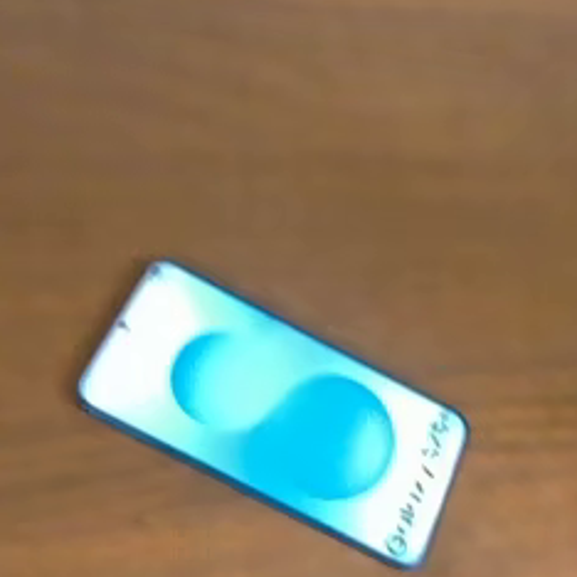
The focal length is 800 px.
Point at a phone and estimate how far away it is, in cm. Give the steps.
Pixel: (233, 388)
Endpoints: (111, 326), (444, 498)
Size in pixels = √((444 − 111)² + (498 − 326)²) = 375 px
Real size ≈ 15.8 cm
Depth = focal length × real size ÷ size in pixels = 800 × 15.8 ÷ 375 = 33.7 cm
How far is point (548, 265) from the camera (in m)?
0.422
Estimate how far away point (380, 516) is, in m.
0.333
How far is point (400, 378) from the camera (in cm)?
37.0
